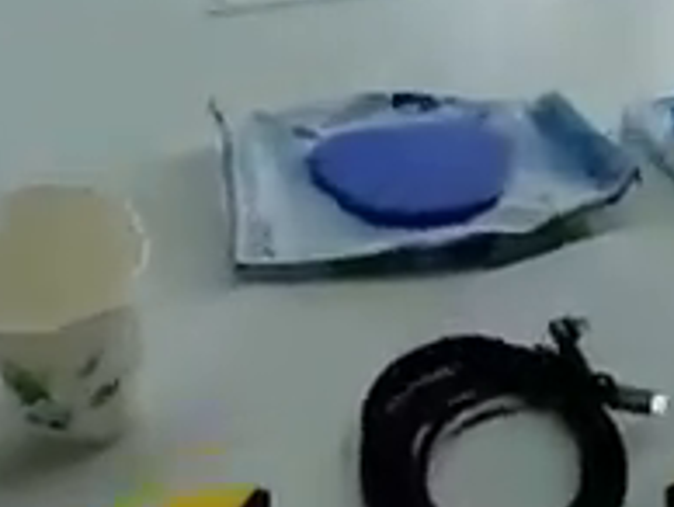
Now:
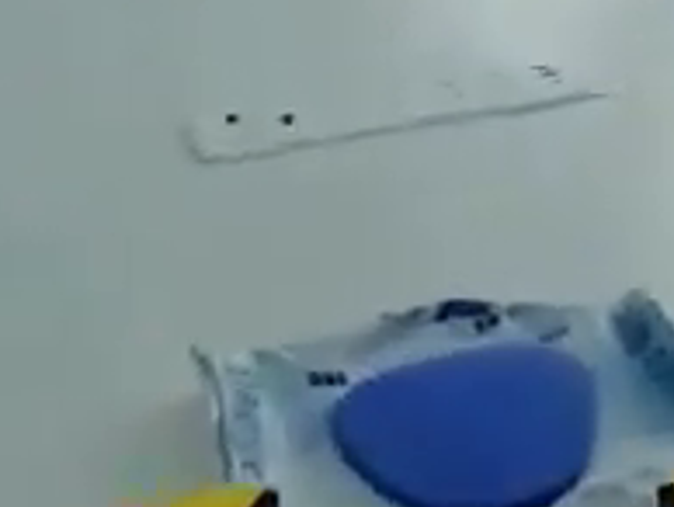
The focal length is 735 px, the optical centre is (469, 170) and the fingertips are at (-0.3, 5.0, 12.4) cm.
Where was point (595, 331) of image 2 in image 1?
[513, 116]
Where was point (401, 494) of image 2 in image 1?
[358, 207]
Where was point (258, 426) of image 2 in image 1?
[253, 158]
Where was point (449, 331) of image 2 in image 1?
[400, 112]
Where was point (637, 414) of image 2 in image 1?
[542, 161]
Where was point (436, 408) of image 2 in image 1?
[386, 155]
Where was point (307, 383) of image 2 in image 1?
[292, 135]
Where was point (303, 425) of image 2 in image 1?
[289, 163]
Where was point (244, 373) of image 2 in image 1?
[245, 127]
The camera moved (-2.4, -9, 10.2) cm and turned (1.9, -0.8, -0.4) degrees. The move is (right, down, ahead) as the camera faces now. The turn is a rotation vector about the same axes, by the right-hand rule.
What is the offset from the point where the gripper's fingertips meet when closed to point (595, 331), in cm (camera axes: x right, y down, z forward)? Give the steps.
Same point in image 1: (513, 116)
Lens distortion: small
Corrected for the turn = (513, 116) rotated by (-1.9, 0.8, 0.4) degrees = (524, 141)
Disparity in y = 141 - 331 = -190 px
Pixels from centre = 141 - 170 = -29 px
Depth = (focal length * move down - pixels from centre * move ahead) / disparity = (735 * (-9) - (-29) * 10.2) / (-190) = (-6615 - (-295.8)) / (-190) = -6319.2 / (-190) = 33.3 cm
Right of the camera ≈ 5.9 cm
Down from the camera ≈ 7.5 cm
Offset = (right, down, depth) - fingertips = (5.9, 7.5, 33.3) - (-0.3, 5.0, 12.4) = (6.2, 2.5, 20.9) cm
Between the fingers? no
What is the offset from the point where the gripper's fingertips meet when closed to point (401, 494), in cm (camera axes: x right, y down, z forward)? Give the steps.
Same point in image 1: (358, 207)
Lens distortion: too large to triangulate
Depth by eye ≈ 24.5 cm
Right of the camera ≈ -2.4 cm
Down from the camera ≈ 11.6 cm
Offset = (right, down, depth) - fingertips = (-2.4, 11.6, 24.5) - (-0.3, 5.0, 12.4) = (-2.1, 6.6, 12.1) cm
Between the fingers? no
